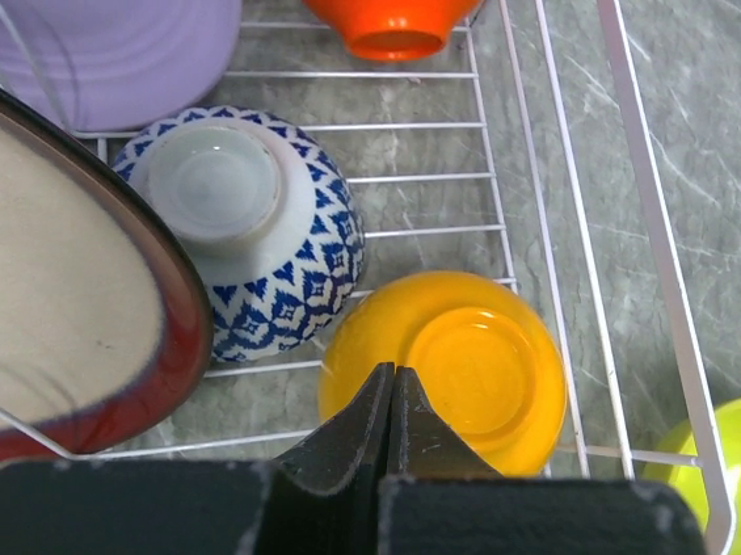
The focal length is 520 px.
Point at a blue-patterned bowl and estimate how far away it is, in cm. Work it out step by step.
Position in the image: (278, 282)
Endpoints: (194, 108), (314, 332)
Apparent span = sqrt((314 - 194)^2 + (332 - 108)^2) = 254 px
Actual span: about 10.4 cm
Distance from the camera = focal length * actual span / apparent span = 520 * 10.4 / 254 = 21.3 cm
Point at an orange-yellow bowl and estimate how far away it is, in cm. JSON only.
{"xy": [481, 353], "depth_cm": 19.0}
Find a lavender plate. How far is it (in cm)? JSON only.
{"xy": [126, 62], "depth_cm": 22.2}
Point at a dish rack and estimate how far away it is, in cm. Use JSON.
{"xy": [470, 209], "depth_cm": 28.8}
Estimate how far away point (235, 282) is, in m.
0.193
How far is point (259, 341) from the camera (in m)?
0.214
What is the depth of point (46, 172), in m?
0.120
